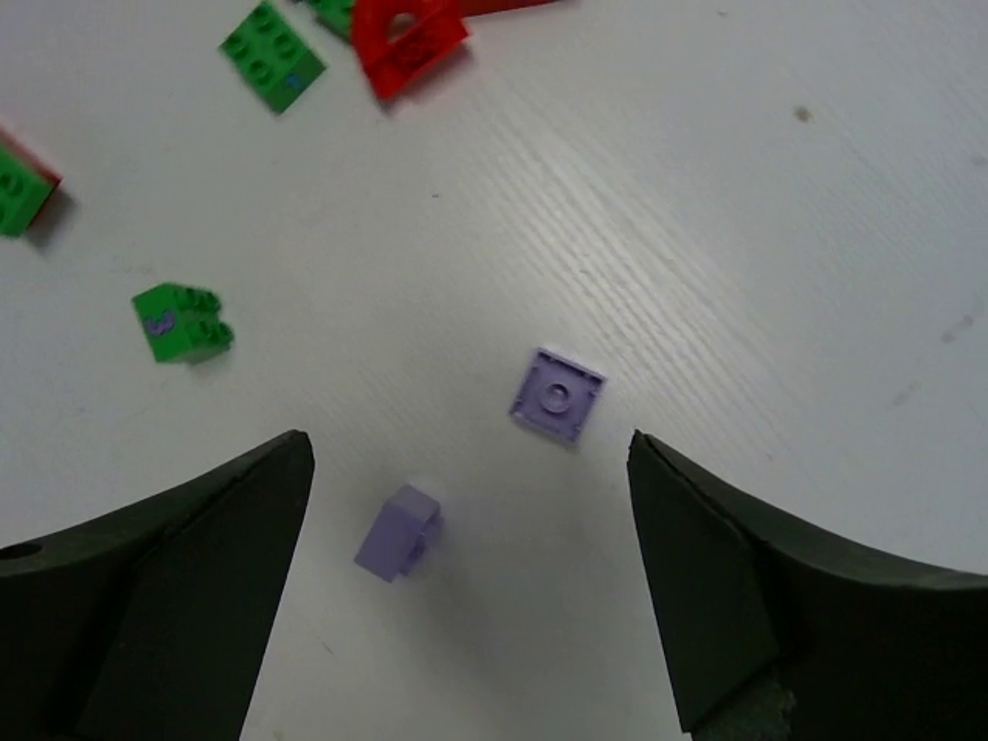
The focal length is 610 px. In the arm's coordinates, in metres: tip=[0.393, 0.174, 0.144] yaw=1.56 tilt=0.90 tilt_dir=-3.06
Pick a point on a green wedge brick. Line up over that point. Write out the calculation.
Green wedge brick: at (269, 54)
Spot straight below the gripper: (511, 417)
Gap right in the picture ≈ -0.108 m
Gap up in the picture ≈ 0.161 m
Picture right, in the arm's axes = (cos(yaw), sin(yaw)) = (cos(1.56), sin(1.56)) = (0.011, 1.000)
Picture up, in the arm's axes = (-sin(yaw), cos(yaw)) = (-1.000, 0.011)
Move = gap right · picture right + gap up · picture up = -0.108 · (0.011, 1.000) + 0.161 · (-1.000, 0.011) = (-0.162, -0.106) m
New position = tip + move = (0.393, 0.174) + (-0.162, -0.106) = (0.231, 0.068) m
Length of the move = √((-0.162)² + (-0.106)²) = 0.194 m
Lined up before the move (within 0.02 m)? 0.194 ≥ 0.02, so no
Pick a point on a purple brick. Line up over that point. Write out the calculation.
Purple brick: at (558, 394)
Spot straight below the gripper: (511, 417)
Gap right in the picture ≈ 0.022 m
Gap up in the picture ≈ 0.012 m
Picture right, in the arm's axes = (cos(yaw), sin(yaw)) = (cos(1.56), sin(1.56)) = (0.011, 1.000)
Picture up, in the arm's axes = (-sin(yaw), cos(yaw)) = (-1.000, 0.011)
Move = gap right · picture right + gap up · picture up = 0.022 · (0.011, 1.000) + 0.012 · (-1.000, 0.011) = (-0.012, 0.022) m
New position = tip + move = (0.393, 0.174) + (-0.012, 0.022) = (0.381, 0.196) m
Length of the move = √((-0.012)² + 0.022²) = 0.025 m
Lined up before the move (within 0.02 m)? 0.025 ≥ 0.02, so no
